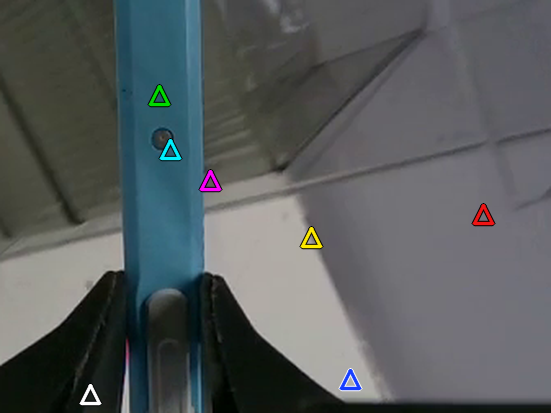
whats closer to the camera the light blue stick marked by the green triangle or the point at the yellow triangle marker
The light blue stick marked by the green triangle
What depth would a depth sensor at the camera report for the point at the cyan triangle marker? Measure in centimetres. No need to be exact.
13cm
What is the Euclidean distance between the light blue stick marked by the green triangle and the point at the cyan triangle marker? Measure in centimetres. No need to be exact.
1cm
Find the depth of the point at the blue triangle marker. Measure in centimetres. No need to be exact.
53cm
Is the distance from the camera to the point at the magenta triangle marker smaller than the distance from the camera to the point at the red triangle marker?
Yep
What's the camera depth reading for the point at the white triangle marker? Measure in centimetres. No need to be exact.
8cm
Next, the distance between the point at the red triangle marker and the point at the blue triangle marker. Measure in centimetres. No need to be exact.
17cm
